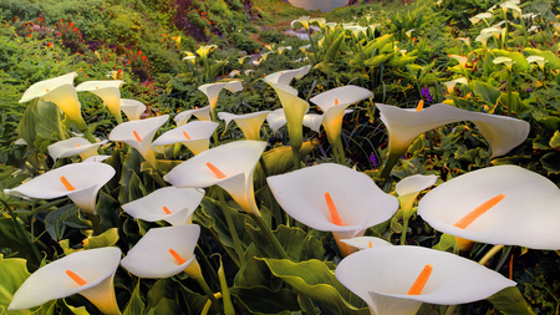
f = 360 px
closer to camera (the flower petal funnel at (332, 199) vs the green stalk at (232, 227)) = The flower petal funnel.
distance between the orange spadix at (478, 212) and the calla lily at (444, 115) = 11.8 cm.
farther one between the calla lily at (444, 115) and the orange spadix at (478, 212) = The calla lily.
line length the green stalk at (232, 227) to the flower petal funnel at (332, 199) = 16.7 cm.
